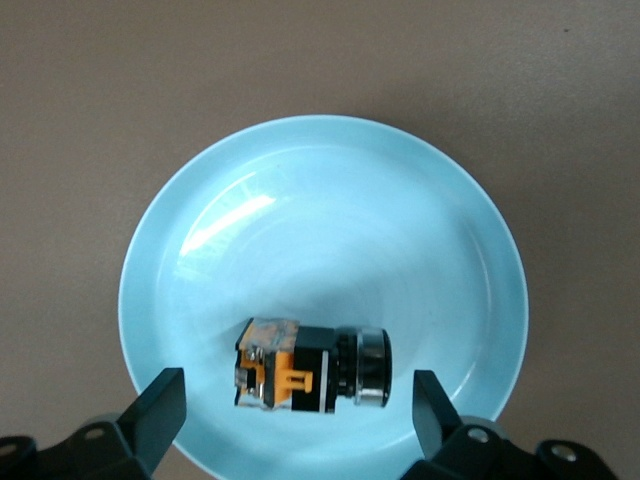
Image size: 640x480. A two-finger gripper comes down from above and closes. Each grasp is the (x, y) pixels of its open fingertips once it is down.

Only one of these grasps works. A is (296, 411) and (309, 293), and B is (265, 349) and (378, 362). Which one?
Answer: A

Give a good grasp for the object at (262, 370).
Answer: [[224, 375], [407, 365]]

